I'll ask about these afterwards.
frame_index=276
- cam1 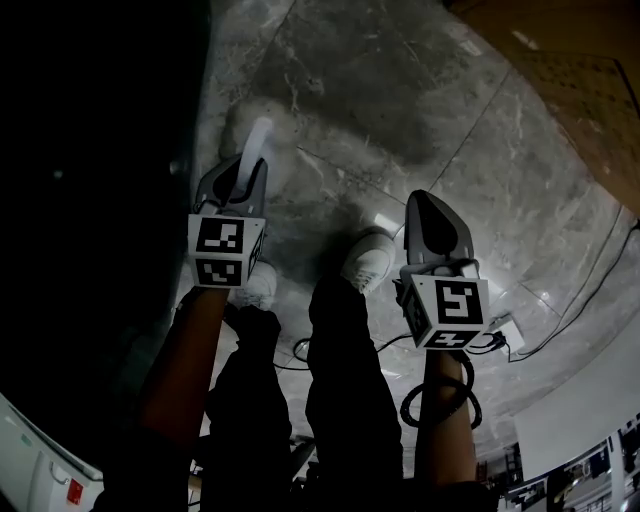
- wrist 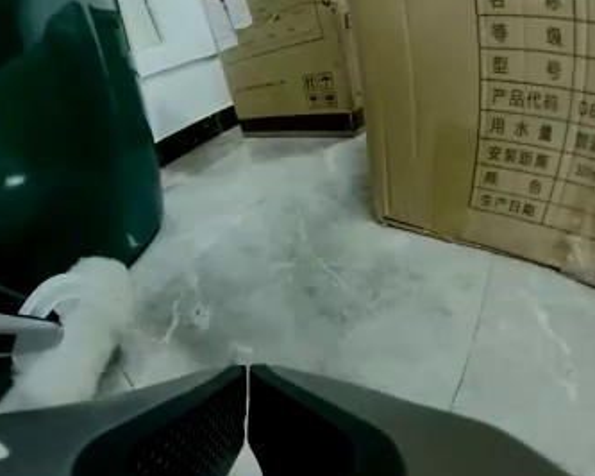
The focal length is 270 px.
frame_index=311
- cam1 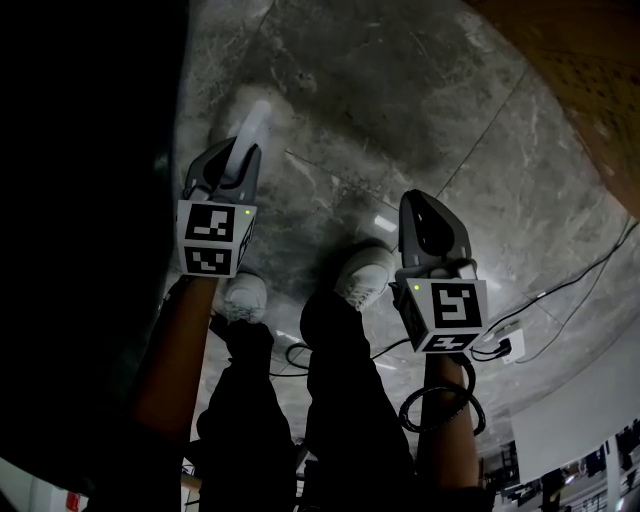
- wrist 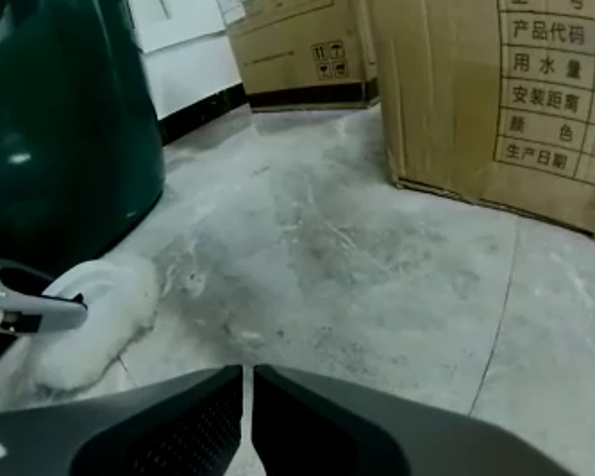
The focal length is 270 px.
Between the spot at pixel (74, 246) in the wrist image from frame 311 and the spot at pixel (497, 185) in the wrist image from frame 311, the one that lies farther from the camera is the spot at pixel (74, 246) in the wrist image from frame 311.
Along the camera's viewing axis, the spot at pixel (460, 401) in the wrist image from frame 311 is 161 millimeters out.
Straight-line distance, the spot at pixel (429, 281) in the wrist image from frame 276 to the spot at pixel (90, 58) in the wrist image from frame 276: 556 millimeters.
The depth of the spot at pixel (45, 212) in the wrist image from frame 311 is 283 millimeters.
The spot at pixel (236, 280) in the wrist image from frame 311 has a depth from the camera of 290 millimeters.
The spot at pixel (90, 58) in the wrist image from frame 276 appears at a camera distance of 284 millimeters.
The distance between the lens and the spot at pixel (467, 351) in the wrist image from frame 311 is 186 millimeters.
